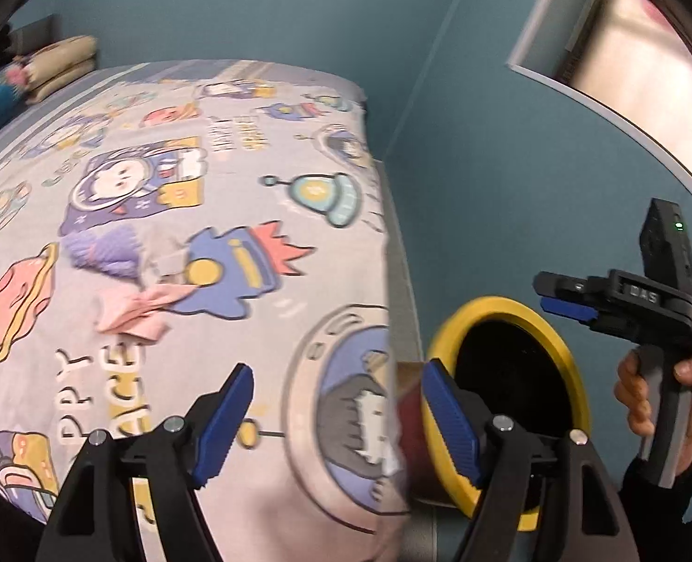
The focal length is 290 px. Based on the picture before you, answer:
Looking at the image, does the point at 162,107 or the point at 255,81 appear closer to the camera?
the point at 162,107

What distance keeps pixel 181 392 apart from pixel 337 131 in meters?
0.67

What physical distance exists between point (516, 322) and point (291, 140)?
534 mm

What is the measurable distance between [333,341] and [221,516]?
0.666 feet

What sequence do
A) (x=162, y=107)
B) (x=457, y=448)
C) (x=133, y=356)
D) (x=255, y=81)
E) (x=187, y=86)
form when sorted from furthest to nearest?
(x=255, y=81) > (x=187, y=86) > (x=162, y=107) > (x=133, y=356) > (x=457, y=448)

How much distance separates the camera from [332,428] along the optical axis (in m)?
0.23

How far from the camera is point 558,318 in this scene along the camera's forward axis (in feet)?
1.41

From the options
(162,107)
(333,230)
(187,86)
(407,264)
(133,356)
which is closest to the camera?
(133,356)

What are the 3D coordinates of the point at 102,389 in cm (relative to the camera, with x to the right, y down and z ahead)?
(-22.5, 9.7, 17.8)

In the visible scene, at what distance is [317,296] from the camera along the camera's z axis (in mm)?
322

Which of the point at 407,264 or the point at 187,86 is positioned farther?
the point at 407,264

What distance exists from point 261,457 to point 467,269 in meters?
0.72

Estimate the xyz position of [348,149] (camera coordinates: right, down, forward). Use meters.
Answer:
(0.008, -0.303, 0.611)

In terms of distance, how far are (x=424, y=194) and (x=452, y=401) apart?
44.30 inches

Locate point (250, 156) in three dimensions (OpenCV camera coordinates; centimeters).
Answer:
(-17.4, -23.2, 47.4)

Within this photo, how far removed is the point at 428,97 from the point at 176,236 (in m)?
1.36

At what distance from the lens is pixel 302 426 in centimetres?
22.5

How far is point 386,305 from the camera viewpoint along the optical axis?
35.6 centimetres

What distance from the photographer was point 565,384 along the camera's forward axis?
0.29 m

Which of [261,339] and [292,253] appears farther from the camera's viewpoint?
[292,253]

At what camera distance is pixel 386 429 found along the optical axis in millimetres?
248

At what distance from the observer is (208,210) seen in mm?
365

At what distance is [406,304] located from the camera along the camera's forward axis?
1.02 meters
